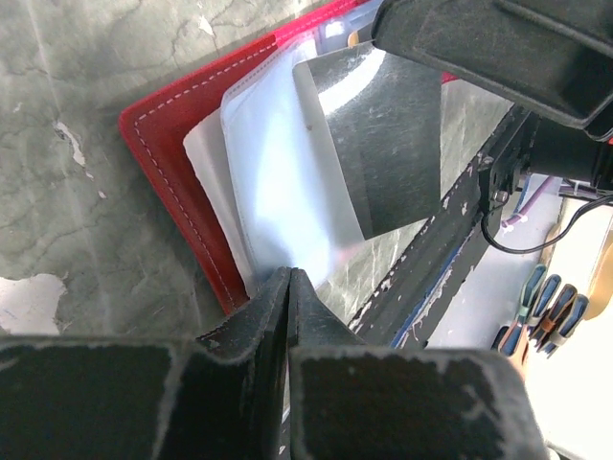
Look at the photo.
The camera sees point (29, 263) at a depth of 3.5 inches.
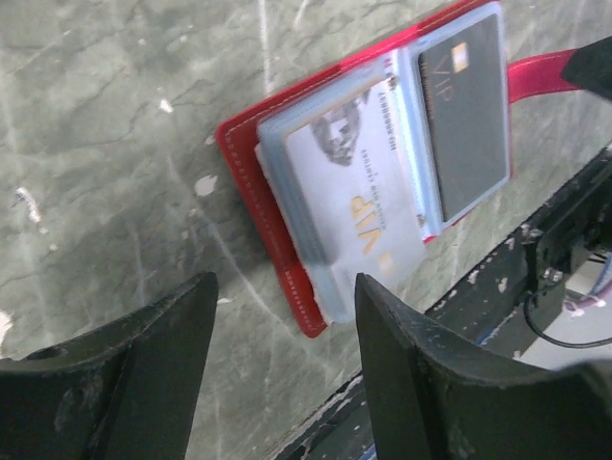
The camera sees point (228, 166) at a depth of 5.5 inches.
